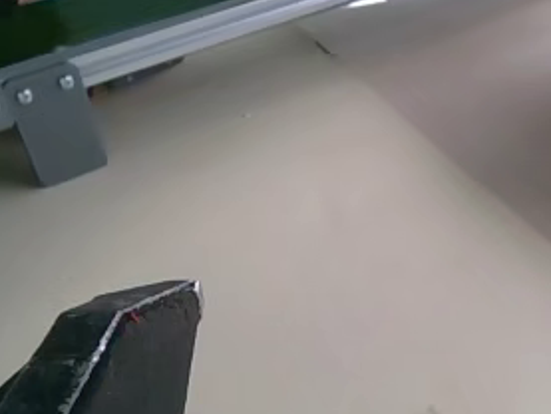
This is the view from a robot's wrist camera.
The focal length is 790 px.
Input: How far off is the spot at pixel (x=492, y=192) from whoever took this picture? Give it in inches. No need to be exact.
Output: Around 16 inches.
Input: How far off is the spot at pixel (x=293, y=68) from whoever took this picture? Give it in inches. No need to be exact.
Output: Around 22 inches.
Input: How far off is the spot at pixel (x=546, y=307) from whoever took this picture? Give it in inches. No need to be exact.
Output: Around 13 inches.
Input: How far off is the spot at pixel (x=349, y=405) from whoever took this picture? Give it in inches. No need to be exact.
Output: Around 12 inches.
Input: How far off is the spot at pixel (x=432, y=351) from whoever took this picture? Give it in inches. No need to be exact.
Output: Around 13 inches.
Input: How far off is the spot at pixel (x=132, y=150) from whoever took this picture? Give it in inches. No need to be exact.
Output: Around 20 inches.
